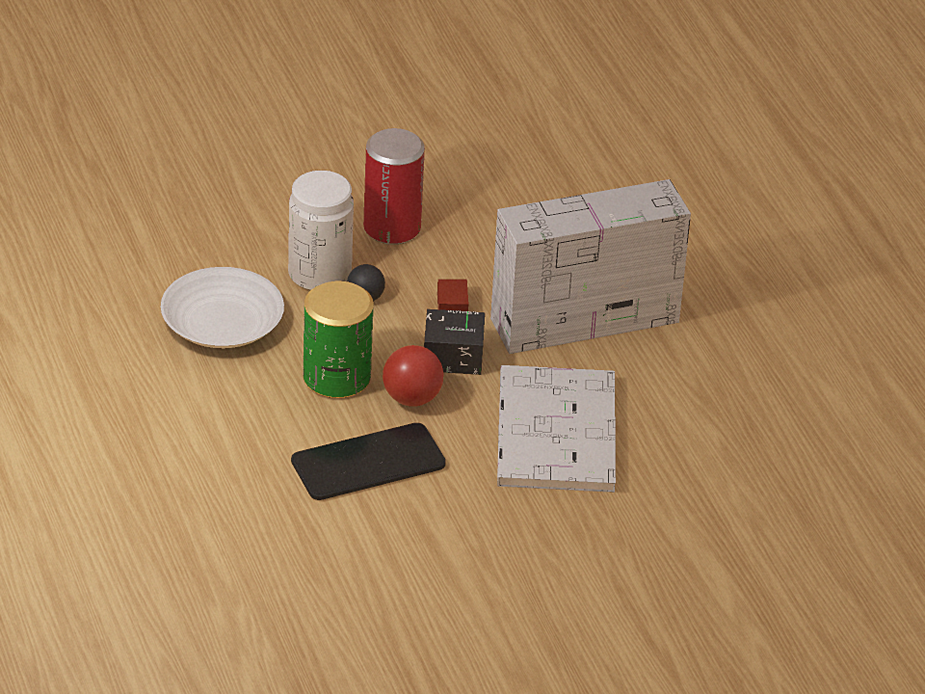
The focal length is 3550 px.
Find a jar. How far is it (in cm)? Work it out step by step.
Position in the image: (320, 228)
Endpoints: (319, 284), (322, 171)
Apparent size = √((322 - 319)² + (284 - 171)²) = 113 px
Real size ≈ 12.7 cm
Distance = focal length × real size / apparent size = 3550 × 12.7 / 113 = 399.0 cm
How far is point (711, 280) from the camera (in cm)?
402.9
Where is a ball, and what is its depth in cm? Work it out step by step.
Position in the image: (368, 280)
Endpoints: (353, 269), (383, 289)
Apparent size = √((383 - 353)² + (289 - 269)²) = 36 px
Real size ≈ 4.0 cm
Distance = focal length × real size / apparent size = 3550 × 4.0 / 36 = 394.4 cm
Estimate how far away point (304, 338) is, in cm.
382.2
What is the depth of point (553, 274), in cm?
386.0
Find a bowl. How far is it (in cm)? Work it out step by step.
Position in the image: (222, 306)
Endpoints: (161, 307), (283, 307)
Apparent size = 283 - 161 = 122 px
Real size ≈ 13.5 cm
Distance = focal length × real size / apparent size = 3550 × 13.5 / 122 = 392.8 cm
